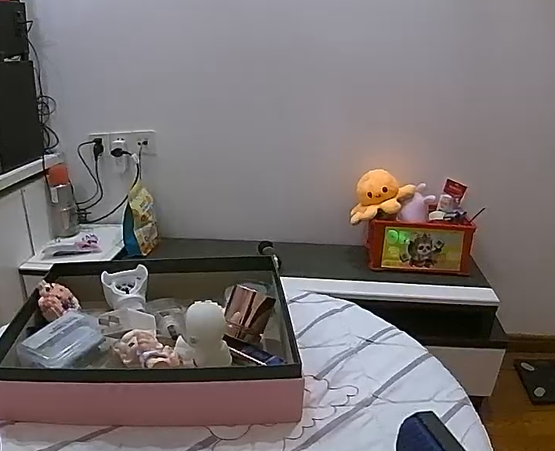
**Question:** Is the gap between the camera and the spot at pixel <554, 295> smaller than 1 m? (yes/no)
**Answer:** No.

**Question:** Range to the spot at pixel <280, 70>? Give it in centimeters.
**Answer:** Roughly 148.0 cm.

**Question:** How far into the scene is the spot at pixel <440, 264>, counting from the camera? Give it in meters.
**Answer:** Maybe 1.401 m.

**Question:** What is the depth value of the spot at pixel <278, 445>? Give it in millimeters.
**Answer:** It's roughly 350 mm from the lens.

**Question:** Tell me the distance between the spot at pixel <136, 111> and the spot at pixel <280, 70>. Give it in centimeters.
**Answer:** The distance is about 50.8 cm.

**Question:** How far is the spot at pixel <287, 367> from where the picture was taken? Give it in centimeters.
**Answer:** Somewhere near 36.5 cm.

